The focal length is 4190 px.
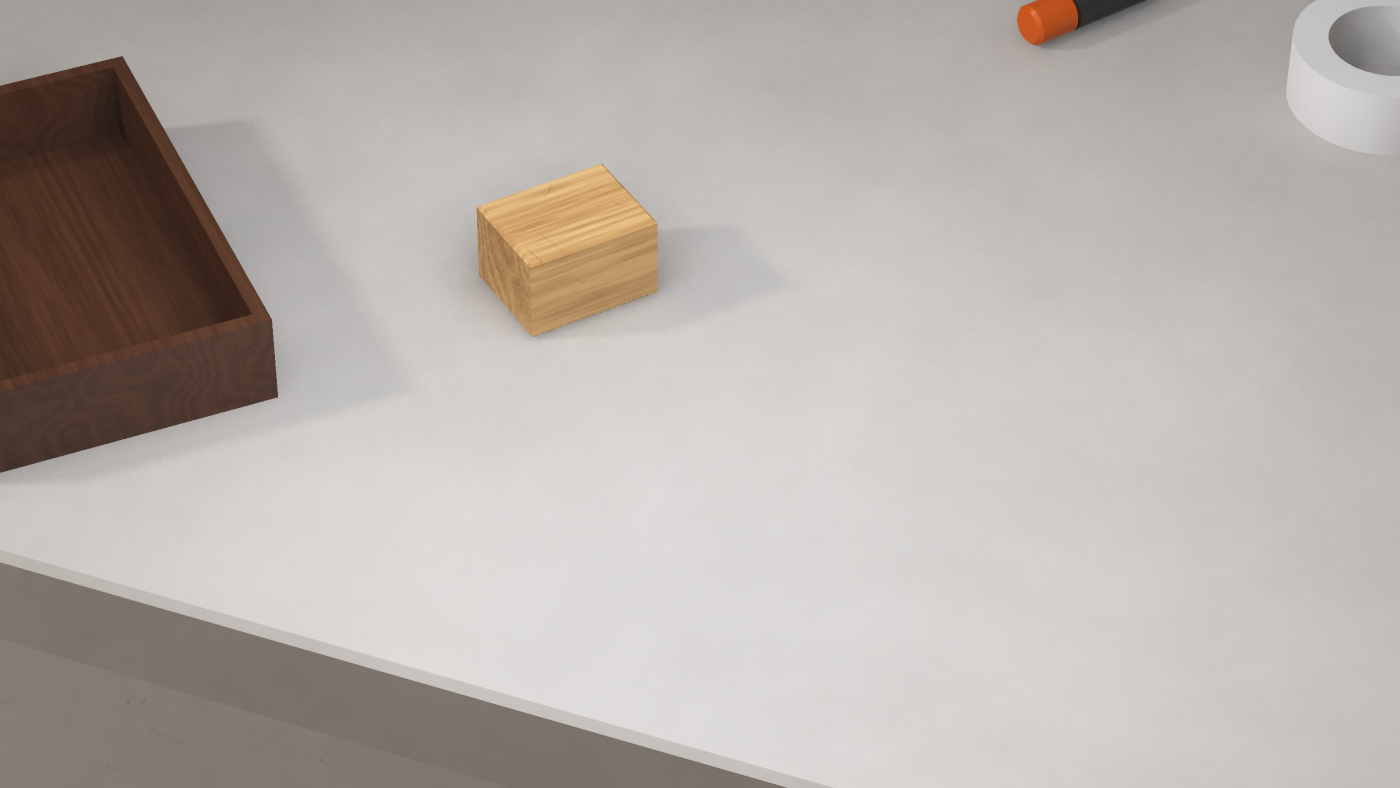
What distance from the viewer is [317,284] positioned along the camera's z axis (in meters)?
1.06

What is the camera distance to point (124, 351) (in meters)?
1.00

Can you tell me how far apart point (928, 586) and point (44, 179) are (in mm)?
269

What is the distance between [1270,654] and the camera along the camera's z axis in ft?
3.15

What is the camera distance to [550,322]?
104.3 cm

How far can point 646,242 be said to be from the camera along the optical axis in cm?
104.4

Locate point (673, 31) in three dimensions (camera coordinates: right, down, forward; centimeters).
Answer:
(-0.7, -9.9, 114.4)

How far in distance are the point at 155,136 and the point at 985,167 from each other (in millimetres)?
216

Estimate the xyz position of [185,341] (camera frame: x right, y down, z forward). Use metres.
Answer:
(-0.123, -0.013, 1.003)

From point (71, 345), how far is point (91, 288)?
23 mm

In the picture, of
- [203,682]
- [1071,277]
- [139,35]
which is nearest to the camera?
[203,682]

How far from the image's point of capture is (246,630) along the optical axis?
38.01 inches

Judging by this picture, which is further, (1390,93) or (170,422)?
(1390,93)

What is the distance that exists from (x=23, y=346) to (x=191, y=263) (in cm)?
5.1

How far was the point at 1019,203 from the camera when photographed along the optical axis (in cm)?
108.6

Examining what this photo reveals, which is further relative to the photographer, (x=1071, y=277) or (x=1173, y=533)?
(x=1071, y=277)

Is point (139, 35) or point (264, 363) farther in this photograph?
point (139, 35)

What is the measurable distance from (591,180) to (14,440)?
0.526 feet

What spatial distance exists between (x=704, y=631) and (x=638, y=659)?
1.8 cm

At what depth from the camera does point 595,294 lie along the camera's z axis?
3.430ft

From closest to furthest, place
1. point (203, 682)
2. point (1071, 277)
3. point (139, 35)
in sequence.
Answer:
point (203, 682)
point (1071, 277)
point (139, 35)

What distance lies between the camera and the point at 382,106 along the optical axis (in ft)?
3.67

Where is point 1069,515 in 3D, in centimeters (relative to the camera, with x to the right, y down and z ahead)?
(8.8, 2.9, 99.4)
